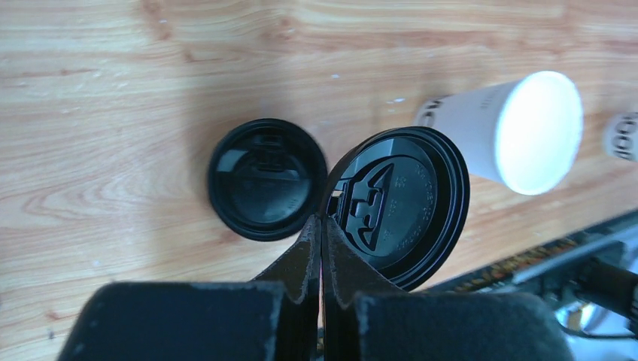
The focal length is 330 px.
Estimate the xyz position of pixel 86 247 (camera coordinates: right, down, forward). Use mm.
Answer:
(-169, 45, 228)

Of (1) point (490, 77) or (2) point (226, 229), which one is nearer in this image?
(2) point (226, 229)

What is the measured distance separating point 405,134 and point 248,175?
0.13 meters

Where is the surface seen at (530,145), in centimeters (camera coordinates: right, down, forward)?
(14.7, -2.7, 23.1)

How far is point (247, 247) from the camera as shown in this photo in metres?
0.28

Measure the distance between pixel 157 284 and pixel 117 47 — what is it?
23.9cm

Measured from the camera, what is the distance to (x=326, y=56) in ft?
0.90

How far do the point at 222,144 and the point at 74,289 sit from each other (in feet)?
0.49

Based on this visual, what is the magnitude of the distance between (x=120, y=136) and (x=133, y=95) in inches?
1.19

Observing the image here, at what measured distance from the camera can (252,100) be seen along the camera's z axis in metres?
0.26

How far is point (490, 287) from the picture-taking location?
0.42 metres

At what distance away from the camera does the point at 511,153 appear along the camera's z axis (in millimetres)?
225

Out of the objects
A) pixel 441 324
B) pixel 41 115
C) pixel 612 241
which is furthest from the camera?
pixel 612 241

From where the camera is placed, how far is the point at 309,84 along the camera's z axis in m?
0.27

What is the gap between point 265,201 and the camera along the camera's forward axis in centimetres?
25.4

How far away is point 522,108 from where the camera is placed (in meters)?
0.22

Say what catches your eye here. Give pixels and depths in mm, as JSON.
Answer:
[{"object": "black lid", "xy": [407, 198], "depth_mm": 177}]

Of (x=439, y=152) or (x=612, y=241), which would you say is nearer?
(x=439, y=152)
